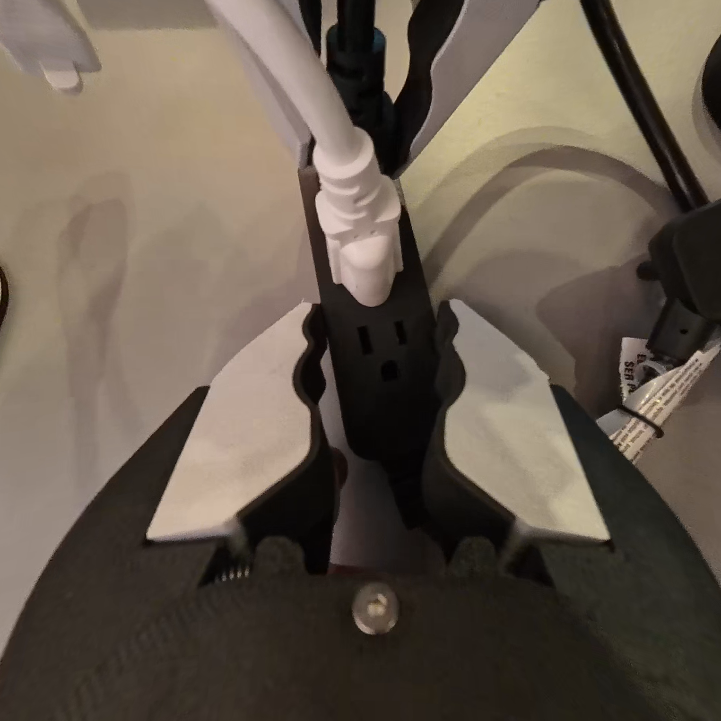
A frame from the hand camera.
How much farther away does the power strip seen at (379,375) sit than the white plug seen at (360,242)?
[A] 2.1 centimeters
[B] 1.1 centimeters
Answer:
[A] 2.1 centimeters
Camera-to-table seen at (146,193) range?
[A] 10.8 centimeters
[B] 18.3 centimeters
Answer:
[B] 18.3 centimeters
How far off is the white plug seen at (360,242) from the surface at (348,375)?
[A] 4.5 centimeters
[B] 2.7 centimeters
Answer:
[A] 4.5 centimeters
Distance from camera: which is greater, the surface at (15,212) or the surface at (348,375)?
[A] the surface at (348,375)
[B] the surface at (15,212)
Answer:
[B] the surface at (15,212)
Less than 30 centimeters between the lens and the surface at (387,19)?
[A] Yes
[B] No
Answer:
[A] Yes
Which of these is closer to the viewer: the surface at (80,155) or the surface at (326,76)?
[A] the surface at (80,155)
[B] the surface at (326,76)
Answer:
[B] the surface at (326,76)
